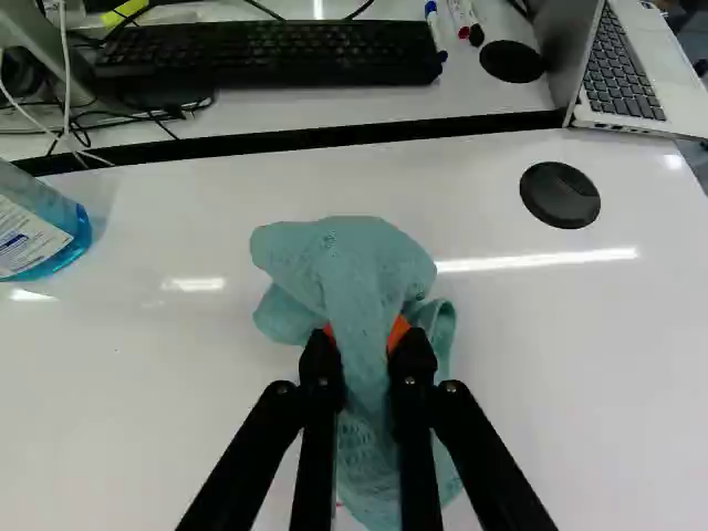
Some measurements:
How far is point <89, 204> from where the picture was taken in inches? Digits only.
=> 11.6
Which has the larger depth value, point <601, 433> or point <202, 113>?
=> point <202, 113>
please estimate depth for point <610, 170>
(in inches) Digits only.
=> 12.2
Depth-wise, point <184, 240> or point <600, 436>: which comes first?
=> point <600, 436>
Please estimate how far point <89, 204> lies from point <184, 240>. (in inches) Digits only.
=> 5.2
